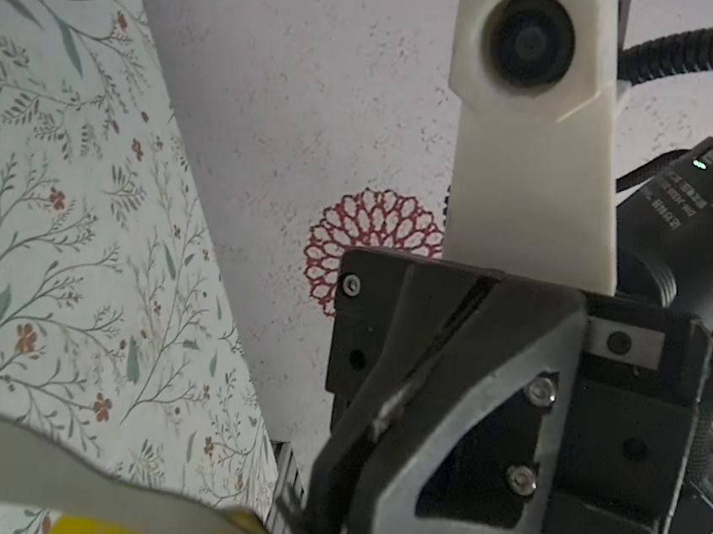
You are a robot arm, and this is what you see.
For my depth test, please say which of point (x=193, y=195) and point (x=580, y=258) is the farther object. Point (x=193, y=195).
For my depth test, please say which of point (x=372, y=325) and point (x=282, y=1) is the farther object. Point (x=282, y=1).
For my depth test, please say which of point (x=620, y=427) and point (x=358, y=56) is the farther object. Point (x=358, y=56).
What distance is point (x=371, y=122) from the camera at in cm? 62.5 cm.
